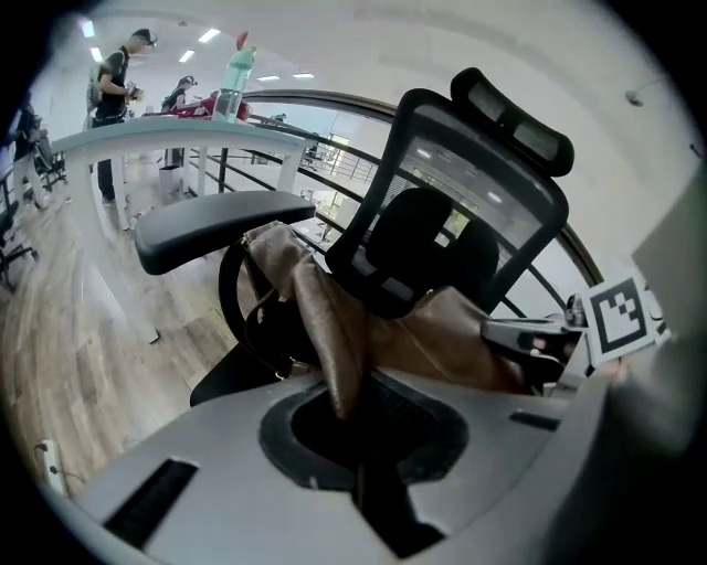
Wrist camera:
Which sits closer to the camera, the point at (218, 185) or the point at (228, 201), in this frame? the point at (228, 201)
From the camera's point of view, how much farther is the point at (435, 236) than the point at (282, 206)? 156 mm
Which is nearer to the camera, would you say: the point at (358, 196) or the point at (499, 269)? the point at (499, 269)
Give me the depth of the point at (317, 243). 949 mm
